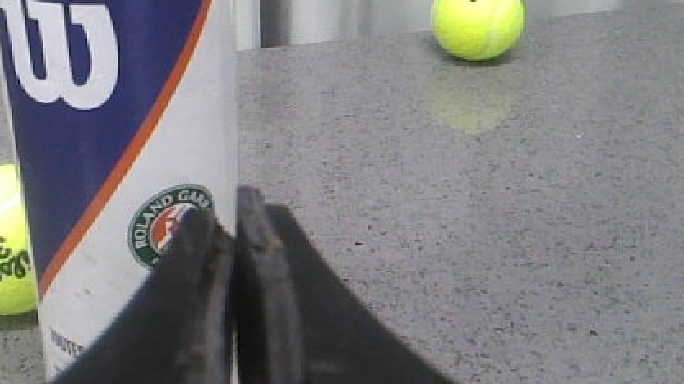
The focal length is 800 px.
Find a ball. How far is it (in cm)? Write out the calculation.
Location: (477, 13)
Edge pixels: (431, 17), (523, 17)
Size in the image = 523 - 431 = 92 px
True size: about 6.6 cm
Distance = focal length * true size / size in the image = 800 * 6.6 / 92 = 57.4 cm
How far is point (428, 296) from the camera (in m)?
0.382
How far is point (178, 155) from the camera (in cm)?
23.0
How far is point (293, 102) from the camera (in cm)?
57.4
